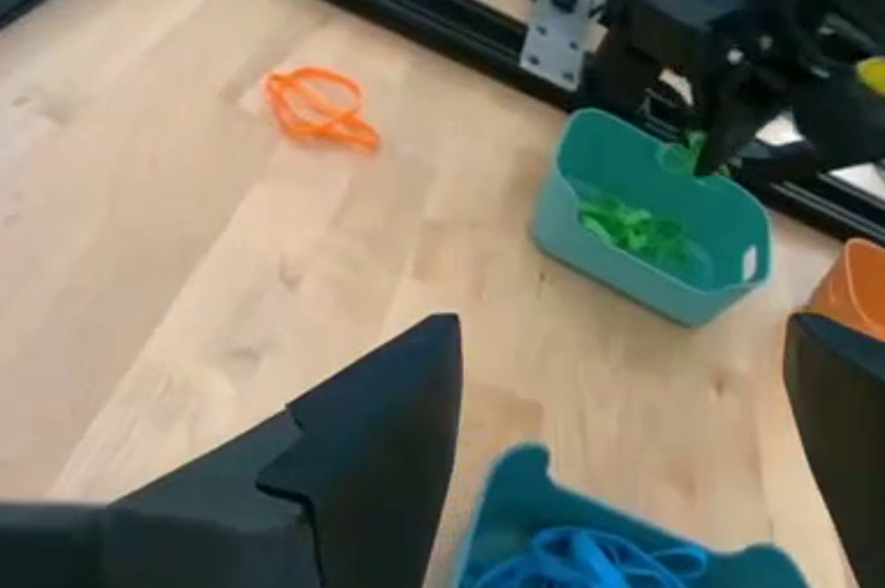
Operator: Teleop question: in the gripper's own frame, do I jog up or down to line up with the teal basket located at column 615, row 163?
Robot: down
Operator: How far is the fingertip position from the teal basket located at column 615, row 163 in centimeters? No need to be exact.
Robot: 43
